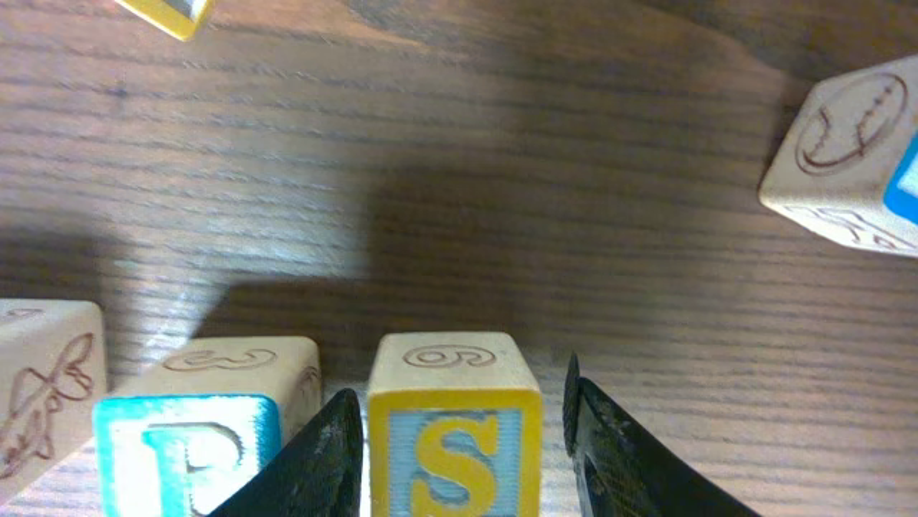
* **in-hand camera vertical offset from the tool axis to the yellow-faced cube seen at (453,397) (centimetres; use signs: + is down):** -1.8
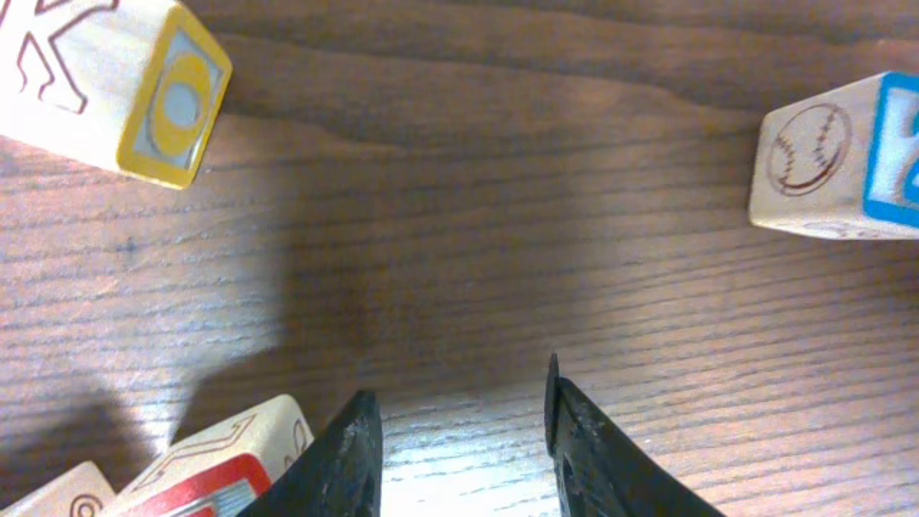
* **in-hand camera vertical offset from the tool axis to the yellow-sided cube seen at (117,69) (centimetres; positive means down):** -6.8
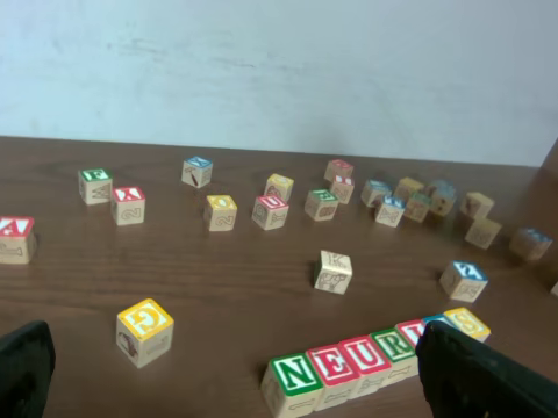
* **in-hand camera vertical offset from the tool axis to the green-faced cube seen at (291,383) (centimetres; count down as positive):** 13.9
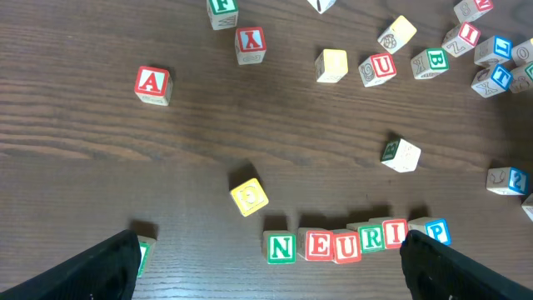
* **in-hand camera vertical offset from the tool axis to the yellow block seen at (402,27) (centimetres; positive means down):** -6.2
